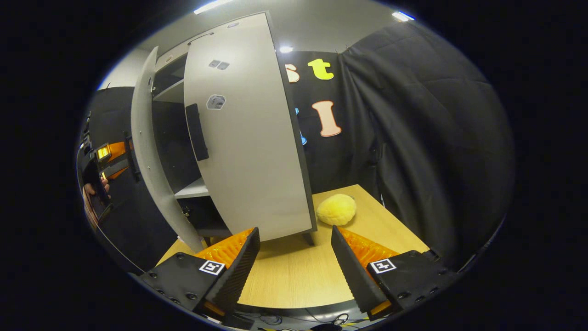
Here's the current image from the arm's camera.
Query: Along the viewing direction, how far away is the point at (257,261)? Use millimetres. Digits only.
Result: 447
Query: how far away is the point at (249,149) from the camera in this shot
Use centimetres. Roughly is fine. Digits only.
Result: 33
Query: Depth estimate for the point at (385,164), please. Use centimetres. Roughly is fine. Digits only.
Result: 90
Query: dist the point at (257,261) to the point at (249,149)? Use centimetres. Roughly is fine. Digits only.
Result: 47
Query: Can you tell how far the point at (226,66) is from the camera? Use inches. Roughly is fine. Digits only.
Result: 9
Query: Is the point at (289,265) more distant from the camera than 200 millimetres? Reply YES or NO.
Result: YES.
